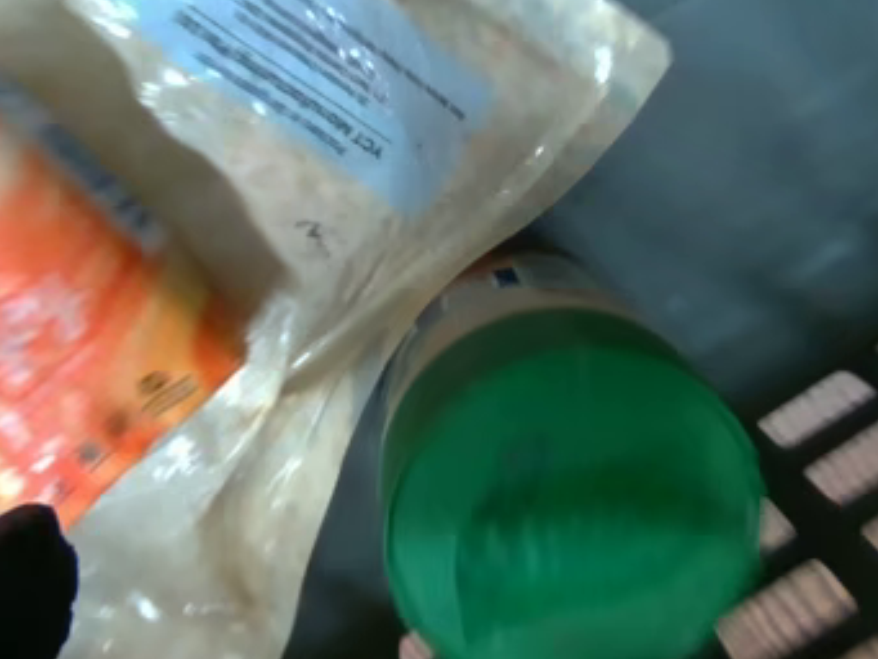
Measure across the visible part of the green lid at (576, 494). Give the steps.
Real size ~ 6.3 cm
Edge pixels: (388, 564), (743, 433)
Size in pixels = sqrt((743 - 388)**2 + (564 - 433)**2) = 378 px
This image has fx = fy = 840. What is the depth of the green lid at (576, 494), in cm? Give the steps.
Distance = focal length * real size / size in pixels = 840 * 6.3 / 378 = 14.0 cm
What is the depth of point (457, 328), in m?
0.160
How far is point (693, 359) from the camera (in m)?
0.231
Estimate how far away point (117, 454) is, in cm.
15.7
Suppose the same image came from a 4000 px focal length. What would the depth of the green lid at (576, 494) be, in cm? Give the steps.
Distance = focal length * real size / size in pixels = 4000 * 6.3 / 378 = 66.7 cm
